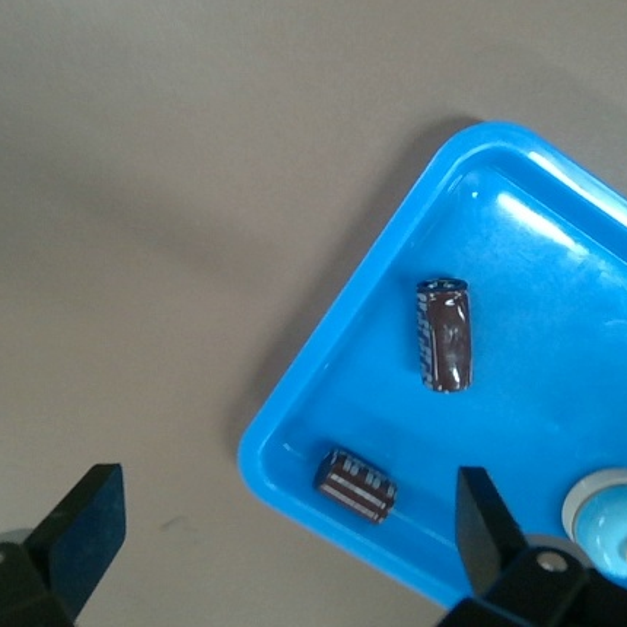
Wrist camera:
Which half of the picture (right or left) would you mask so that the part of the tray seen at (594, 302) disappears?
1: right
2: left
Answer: 1: right
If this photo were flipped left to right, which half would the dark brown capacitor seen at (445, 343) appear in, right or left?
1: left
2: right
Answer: 1: left
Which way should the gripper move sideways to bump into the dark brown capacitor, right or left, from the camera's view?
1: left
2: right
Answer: 2: right
